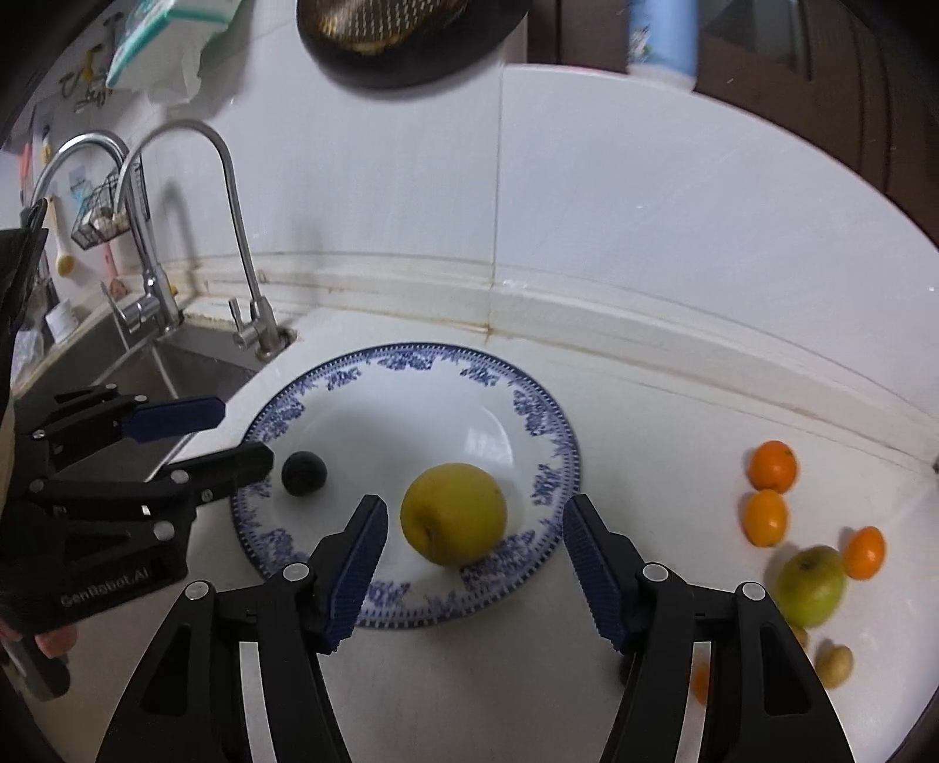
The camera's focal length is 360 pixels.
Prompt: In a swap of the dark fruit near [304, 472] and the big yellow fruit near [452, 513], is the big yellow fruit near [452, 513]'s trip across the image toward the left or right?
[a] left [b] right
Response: [a] left

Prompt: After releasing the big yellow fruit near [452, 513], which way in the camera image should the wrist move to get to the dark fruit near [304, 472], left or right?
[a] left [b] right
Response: [a] left

